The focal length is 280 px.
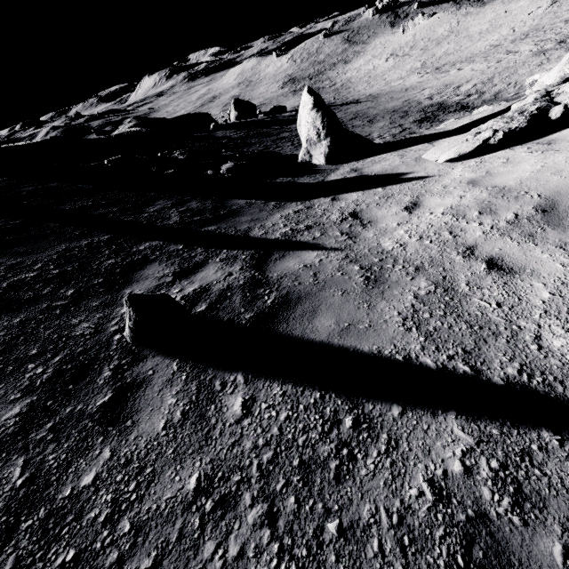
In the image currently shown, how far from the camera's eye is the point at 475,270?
335 centimetres

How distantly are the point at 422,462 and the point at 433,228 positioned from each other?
11.4ft

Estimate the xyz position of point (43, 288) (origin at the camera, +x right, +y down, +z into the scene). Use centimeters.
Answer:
(-347, 6, 409)

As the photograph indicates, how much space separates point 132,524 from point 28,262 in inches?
195

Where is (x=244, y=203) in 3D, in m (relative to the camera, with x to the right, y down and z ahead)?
(-1.04, -2.14, 7.49)

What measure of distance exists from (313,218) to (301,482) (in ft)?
16.4

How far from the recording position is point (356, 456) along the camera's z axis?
6.11 feet

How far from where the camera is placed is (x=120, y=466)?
1969 mm

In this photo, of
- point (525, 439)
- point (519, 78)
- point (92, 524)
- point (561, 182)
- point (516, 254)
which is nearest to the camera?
point (92, 524)

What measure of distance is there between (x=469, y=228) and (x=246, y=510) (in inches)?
168

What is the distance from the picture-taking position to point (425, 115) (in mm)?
19750

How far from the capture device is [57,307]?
3701 millimetres

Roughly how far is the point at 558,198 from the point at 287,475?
492 centimetres

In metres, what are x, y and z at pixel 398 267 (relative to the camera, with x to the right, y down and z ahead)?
(1.52, -0.23, 3.79)

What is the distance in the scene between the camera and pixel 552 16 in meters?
36.7

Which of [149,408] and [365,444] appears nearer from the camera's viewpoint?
[365,444]

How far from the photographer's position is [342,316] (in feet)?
10.0

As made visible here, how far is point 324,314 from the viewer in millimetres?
3131

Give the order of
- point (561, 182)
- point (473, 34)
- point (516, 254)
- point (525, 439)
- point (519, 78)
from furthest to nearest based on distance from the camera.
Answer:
1. point (473, 34)
2. point (519, 78)
3. point (561, 182)
4. point (516, 254)
5. point (525, 439)

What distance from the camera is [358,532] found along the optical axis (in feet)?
5.04

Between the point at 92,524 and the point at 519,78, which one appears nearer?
the point at 92,524

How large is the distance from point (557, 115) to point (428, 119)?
14.4 m

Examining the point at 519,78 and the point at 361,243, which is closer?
the point at 361,243
